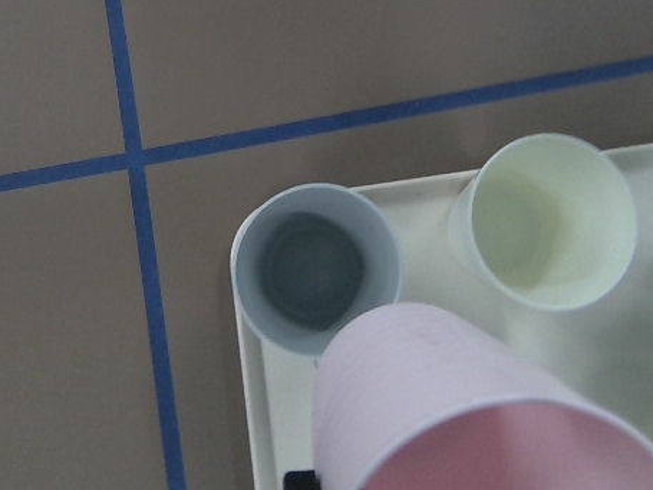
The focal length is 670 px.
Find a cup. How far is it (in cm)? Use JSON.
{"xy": [543, 220], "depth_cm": 35.7}
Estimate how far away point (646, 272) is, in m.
0.35
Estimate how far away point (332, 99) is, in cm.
37.5
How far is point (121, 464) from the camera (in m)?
0.35
